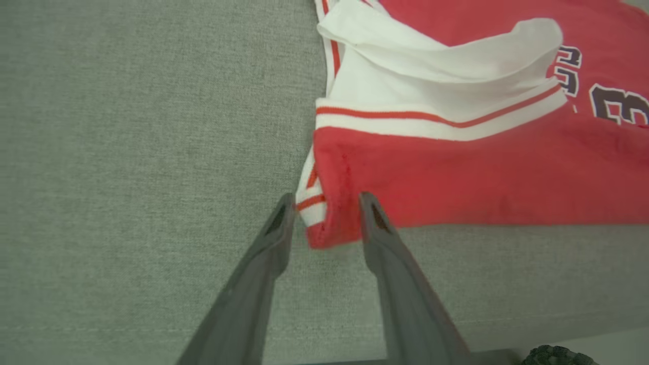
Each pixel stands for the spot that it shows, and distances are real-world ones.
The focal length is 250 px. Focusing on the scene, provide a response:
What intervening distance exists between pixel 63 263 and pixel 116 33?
0.408 ft

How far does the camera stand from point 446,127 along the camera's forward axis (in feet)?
0.475

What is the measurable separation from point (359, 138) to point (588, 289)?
0.178 meters

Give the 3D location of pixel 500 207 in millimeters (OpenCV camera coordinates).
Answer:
(106, 8, 146)

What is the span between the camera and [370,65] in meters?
0.145

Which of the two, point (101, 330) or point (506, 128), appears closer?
point (101, 330)

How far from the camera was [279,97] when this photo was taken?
13.5 centimetres

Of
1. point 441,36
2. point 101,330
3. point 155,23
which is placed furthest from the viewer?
point 441,36

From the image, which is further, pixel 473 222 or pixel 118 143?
pixel 473 222

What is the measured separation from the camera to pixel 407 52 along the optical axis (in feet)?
0.461

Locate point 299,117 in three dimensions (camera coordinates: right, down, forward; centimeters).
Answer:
(-1.4, -4.2, 13.5)

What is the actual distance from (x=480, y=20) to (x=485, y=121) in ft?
0.274

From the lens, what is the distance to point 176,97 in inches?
4.95

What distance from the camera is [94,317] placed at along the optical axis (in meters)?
0.105

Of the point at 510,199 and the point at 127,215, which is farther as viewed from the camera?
the point at 510,199

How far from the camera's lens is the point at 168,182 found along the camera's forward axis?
0.116m

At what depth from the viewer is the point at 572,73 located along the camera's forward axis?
0.171m

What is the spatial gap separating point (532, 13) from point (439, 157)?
153 millimetres

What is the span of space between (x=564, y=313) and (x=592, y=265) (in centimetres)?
4.0

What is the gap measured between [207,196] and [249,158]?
28 mm

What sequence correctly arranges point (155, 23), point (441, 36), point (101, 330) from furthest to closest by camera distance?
1. point (441, 36)
2. point (155, 23)
3. point (101, 330)

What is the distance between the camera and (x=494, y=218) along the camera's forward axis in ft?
0.475

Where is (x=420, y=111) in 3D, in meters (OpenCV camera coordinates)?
(0.056, -0.048, 0.144)
